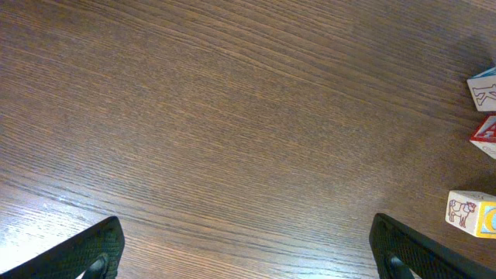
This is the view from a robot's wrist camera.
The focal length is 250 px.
[request] Along the gripper's pointing direction, how far is the fingertip plane from the block near [470, 208]? Give it in centimetres. Format: JSON
[reply] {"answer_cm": 9.0}
[request] How should I move, left or right, to get my gripper in line with the block near [470, 208]? Format: JSON
[reply] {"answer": "right"}
